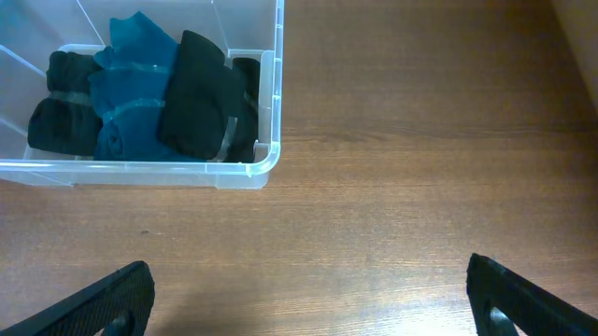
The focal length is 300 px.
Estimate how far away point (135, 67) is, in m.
0.407
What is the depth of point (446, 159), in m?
0.469
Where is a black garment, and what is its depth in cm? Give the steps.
Pixel: (65, 122)
Edges: (60, 152), (69, 102)
Span in the image = sqrt((69 - 60)^2 + (152 - 102)^2) = 51 px
Actual span: about 7.0 cm
Distance = focal length * actual span / span in the image = 300 * 7.0 / 51 = 41.2 cm
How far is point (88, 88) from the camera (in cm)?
42.1
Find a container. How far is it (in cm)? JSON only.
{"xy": [47, 26], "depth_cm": 45.7}
